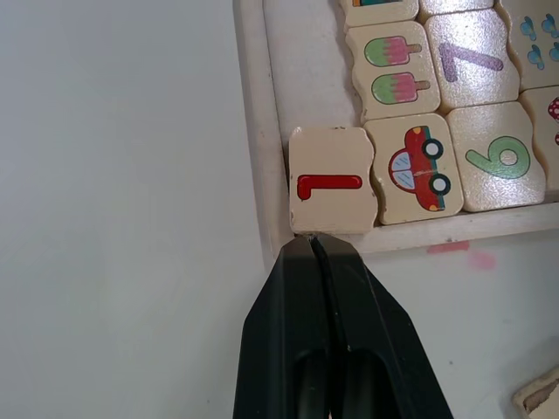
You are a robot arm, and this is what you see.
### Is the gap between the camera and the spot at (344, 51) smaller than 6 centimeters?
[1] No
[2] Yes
[1]

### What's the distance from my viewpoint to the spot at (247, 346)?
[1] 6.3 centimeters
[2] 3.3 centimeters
[1]

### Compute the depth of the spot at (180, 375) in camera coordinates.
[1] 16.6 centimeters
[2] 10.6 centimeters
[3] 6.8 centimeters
[2]

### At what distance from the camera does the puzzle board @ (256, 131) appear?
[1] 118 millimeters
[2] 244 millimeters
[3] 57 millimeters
[1]

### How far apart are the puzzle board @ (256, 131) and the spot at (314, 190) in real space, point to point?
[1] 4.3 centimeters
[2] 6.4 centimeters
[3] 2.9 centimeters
[3]

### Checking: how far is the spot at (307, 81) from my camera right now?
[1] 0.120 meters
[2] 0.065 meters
[1]

